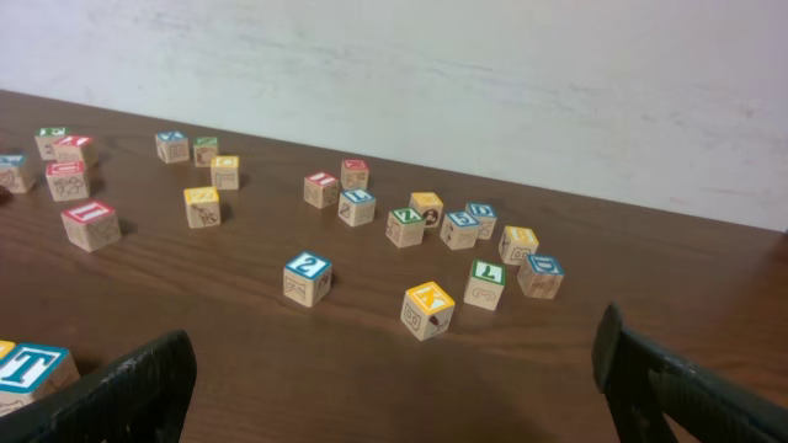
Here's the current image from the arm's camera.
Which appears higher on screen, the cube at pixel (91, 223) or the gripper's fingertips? the cube at pixel (91, 223)
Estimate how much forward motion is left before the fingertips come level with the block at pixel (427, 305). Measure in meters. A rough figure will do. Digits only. 0.19
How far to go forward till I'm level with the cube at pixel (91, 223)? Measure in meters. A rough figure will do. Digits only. 0.24
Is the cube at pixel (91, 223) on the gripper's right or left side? left
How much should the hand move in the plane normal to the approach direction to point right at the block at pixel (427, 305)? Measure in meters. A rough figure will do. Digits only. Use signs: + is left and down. [-0.03, 0.12]
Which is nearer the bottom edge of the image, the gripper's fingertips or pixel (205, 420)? pixel (205, 420)
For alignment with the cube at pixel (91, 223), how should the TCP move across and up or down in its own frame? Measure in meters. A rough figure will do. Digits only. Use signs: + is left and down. [0.26, 0.07]
